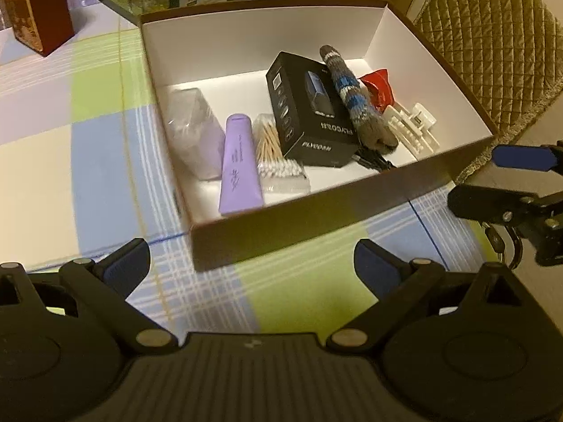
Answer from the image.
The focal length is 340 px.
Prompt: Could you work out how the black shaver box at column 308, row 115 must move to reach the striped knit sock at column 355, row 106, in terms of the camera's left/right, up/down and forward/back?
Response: right by 5.5 centimetres, up by 1.3 centimetres, forward by 1.1 centimetres

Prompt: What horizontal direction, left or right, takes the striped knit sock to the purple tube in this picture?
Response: left

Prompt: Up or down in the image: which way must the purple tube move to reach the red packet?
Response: up

